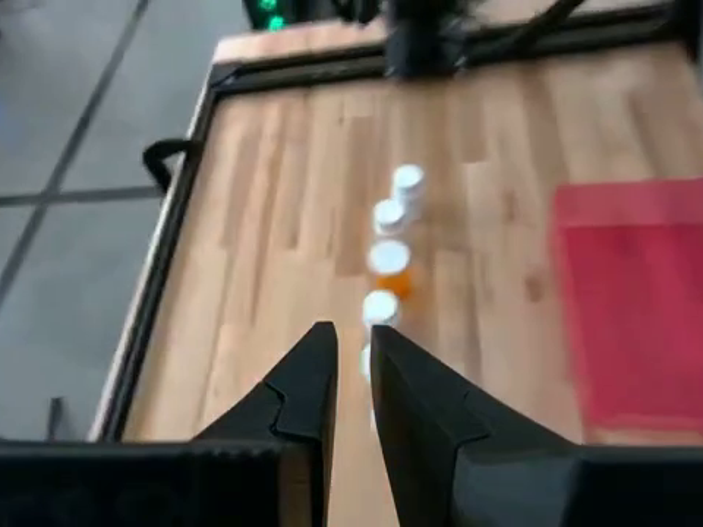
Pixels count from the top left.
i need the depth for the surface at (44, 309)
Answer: About 175.0 centimetres from the camera.
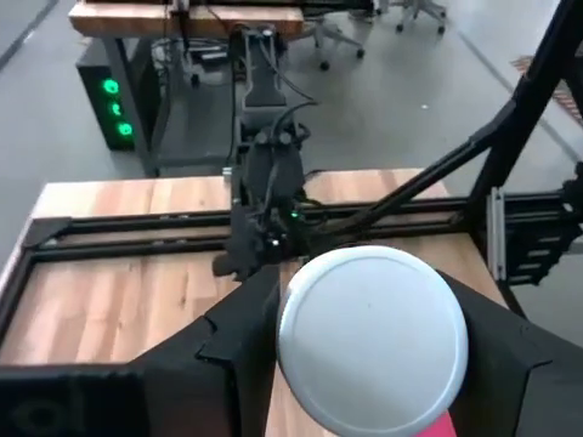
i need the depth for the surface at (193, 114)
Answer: About 229.7 centimetres from the camera.
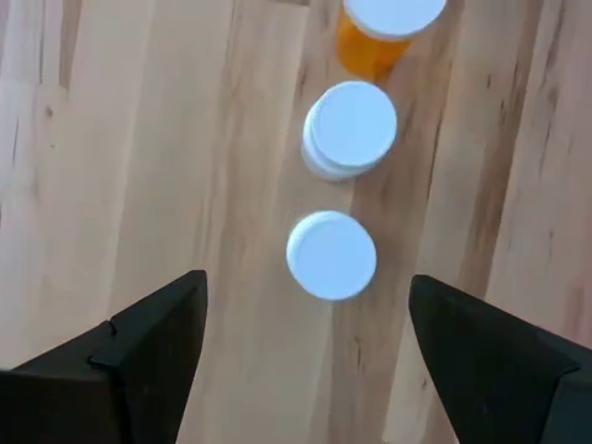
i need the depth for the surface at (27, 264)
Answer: About 23.8 centimetres from the camera.
